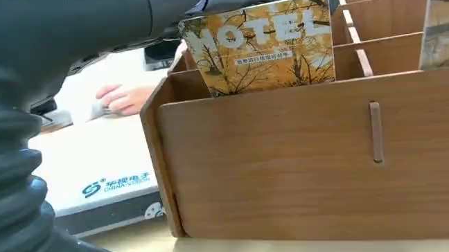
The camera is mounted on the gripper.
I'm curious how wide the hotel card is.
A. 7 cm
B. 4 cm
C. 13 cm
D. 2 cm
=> B
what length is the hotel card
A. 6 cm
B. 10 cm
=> A
